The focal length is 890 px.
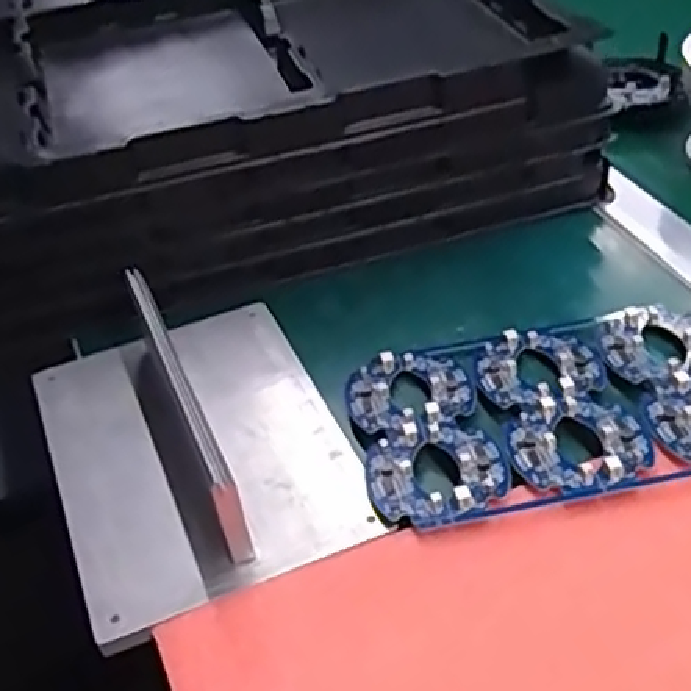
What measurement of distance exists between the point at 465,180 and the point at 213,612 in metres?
0.323

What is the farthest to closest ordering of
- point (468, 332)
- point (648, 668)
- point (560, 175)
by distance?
point (560, 175) → point (468, 332) → point (648, 668)

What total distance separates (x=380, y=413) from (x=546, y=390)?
0.086m

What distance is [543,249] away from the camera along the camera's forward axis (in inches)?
23.54

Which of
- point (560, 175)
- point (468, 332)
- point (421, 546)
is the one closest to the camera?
point (421, 546)

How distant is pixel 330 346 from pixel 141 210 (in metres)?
0.133

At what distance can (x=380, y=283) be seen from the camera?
56.2cm

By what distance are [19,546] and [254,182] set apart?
0.540 m

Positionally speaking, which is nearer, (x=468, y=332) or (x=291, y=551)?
(x=291, y=551)

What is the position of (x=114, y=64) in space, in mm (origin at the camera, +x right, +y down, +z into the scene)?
(-166, -201, 680)

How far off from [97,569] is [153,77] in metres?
0.382

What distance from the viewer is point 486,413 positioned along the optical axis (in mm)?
456

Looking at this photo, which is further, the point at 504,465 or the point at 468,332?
the point at 468,332

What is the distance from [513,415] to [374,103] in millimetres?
205

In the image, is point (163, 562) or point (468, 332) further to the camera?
point (468, 332)

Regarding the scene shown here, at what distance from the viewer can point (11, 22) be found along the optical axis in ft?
2.200

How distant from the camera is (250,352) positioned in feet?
1.696

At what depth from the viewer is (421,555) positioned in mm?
380

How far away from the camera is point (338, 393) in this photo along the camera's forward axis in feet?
1.581

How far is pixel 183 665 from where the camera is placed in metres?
0.357

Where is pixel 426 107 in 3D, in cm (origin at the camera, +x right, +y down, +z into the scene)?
(4.8, -13.8, 53.7)

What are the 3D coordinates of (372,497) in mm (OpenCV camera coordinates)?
(13, 71, 409)

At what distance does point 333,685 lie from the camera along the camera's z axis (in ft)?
1.106
